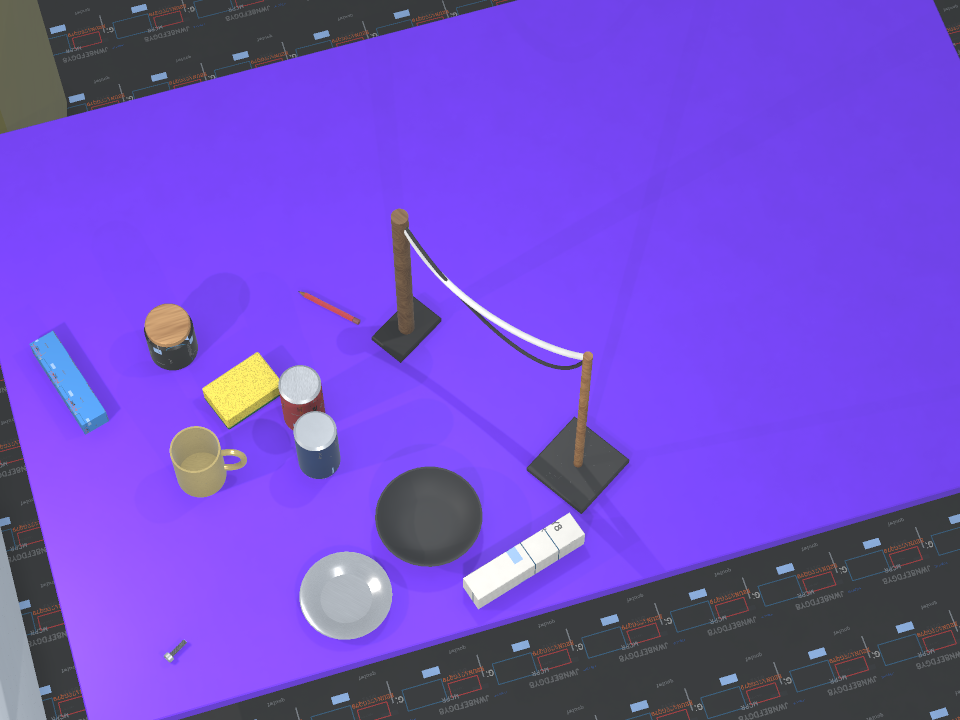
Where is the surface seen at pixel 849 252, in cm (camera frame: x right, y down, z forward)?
(60.1, -17.5, 406.3)

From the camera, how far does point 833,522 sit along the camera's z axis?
3.866 meters

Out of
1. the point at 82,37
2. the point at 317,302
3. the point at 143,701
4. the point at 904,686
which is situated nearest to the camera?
the point at 143,701

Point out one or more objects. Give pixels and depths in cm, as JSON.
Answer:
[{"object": "box", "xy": [69, 382], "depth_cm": 392.3}, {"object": "jar", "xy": [170, 337], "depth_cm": 388.9}]

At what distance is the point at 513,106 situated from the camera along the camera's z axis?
13.708 ft

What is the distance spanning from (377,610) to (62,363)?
2.111 feet

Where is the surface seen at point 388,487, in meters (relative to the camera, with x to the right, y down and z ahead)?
(-0.141, 0.196, 3.844)

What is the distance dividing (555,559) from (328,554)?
1.146ft

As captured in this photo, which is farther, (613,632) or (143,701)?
(613,632)

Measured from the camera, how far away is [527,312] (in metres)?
4.017

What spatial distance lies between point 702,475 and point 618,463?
0.437 ft

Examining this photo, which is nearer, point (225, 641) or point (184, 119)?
point (225, 641)

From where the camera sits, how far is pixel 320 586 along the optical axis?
3815 millimetres

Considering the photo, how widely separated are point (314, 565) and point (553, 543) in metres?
0.367

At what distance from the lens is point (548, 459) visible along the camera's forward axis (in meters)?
3.894

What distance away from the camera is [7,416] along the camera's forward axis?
4816 millimetres

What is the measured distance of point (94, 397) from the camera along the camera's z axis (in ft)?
12.836

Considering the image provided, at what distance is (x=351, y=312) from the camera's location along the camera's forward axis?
13.180 feet
